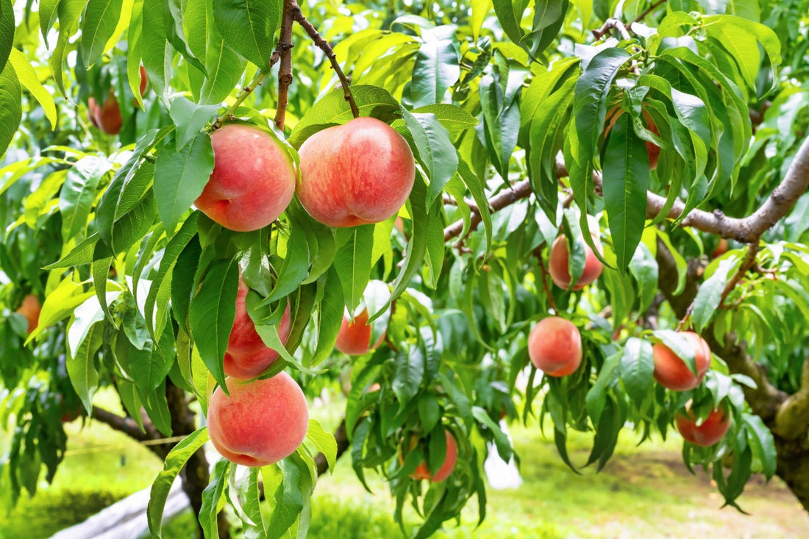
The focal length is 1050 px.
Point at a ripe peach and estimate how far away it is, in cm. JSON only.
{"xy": [355, 173], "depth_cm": 73.1}
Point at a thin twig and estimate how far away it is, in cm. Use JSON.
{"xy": [243, 94], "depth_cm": 75.2}
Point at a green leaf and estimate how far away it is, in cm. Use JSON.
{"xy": [625, 188], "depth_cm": 84.9}
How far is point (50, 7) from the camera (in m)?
0.80
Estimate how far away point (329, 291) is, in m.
0.81
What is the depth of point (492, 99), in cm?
104.8
